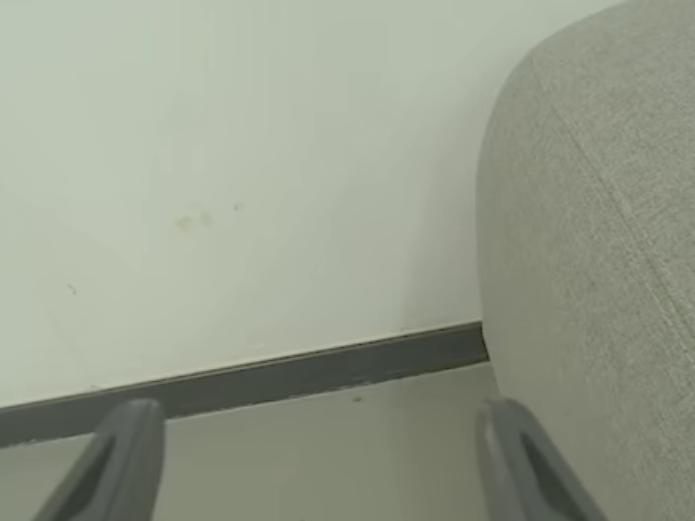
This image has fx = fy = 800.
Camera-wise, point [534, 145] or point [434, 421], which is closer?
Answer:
point [534, 145]
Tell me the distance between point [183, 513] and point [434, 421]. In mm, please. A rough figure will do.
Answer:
234
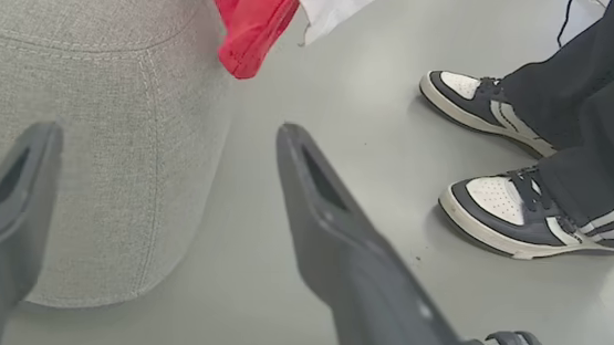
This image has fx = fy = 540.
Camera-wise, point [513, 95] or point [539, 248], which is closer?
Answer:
point [539, 248]
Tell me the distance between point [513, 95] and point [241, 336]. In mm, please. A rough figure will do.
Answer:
593
